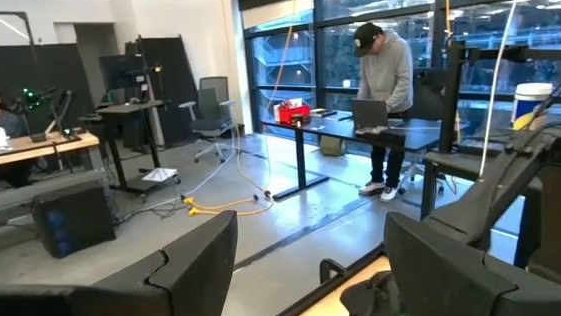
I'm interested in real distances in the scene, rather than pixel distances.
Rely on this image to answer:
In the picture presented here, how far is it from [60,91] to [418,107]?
337.1 centimetres

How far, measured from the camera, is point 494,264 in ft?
0.22

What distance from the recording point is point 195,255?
0.07m

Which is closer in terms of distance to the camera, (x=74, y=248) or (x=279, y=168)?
(x=74, y=248)

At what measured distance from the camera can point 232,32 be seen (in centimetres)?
516.8

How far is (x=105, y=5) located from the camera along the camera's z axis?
4407mm

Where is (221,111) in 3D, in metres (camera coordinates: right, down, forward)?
(-0.871, -0.683, 4.791)

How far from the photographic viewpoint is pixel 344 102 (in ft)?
14.78

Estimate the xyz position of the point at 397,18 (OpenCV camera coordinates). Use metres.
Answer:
(1.312, -1.566, 3.664)

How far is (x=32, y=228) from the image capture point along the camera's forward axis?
115.89 inches

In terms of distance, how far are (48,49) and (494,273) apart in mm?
4573

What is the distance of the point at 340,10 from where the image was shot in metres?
4.17

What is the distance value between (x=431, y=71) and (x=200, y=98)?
9.941ft

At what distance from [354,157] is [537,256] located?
3.88 meters

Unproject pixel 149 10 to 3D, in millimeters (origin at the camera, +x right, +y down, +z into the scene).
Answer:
(-1763, -1982, 4377)

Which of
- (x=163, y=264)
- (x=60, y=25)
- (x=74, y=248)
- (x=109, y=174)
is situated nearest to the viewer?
(x=163, y=264)

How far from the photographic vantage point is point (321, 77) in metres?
4.66

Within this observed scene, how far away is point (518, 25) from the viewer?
2993mm

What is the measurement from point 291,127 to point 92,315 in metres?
2.85

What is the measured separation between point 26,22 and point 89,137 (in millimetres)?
1956

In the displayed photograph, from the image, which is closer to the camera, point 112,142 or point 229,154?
point 112,142

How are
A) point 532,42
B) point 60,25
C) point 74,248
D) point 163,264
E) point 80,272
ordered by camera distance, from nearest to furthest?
point 163,264 < point 80,272 < point 74,248 < point 532,42 < point 60,25

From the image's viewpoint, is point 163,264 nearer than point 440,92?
Yes
